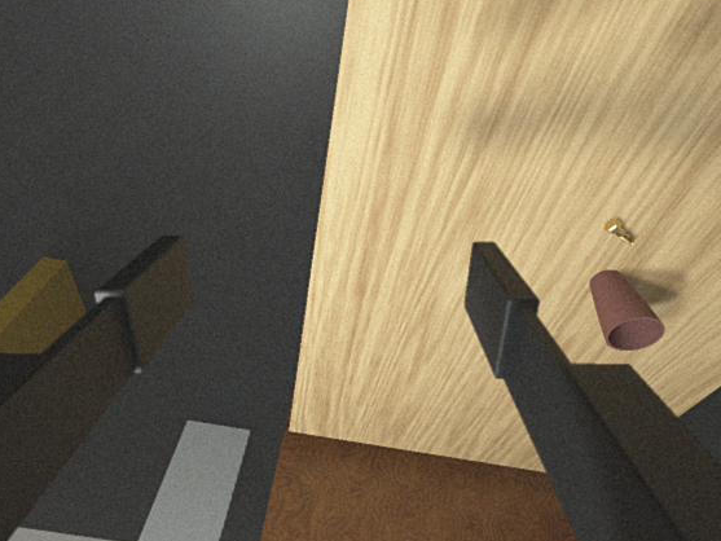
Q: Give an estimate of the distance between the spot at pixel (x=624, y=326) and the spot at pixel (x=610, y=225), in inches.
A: 4.4
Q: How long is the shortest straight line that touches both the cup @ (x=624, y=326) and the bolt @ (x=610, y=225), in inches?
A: 1.5
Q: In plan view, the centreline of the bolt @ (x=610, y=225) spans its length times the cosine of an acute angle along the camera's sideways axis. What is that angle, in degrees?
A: 36
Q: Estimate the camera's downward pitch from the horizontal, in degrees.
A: 47
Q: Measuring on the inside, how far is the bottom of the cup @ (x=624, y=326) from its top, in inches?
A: 2.7
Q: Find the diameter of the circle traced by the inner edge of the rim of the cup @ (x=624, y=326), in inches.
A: 1.8
